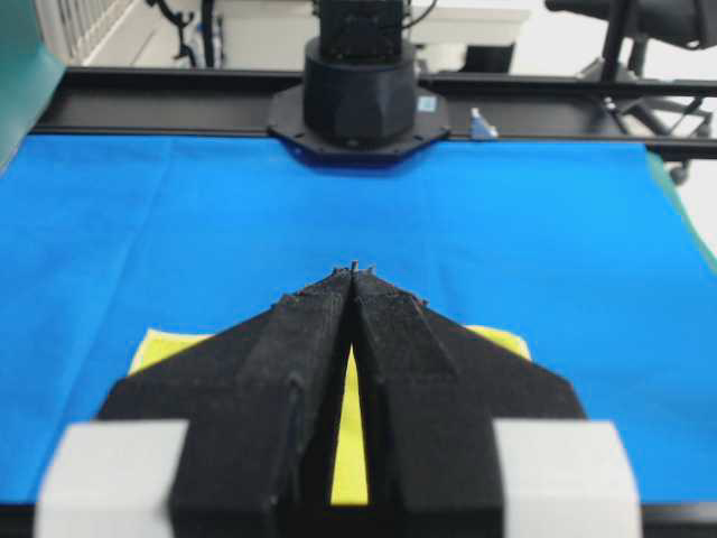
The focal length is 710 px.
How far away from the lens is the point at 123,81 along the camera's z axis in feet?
2.73

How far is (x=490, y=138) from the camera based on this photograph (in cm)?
73.6

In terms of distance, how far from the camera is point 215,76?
0.83 metres
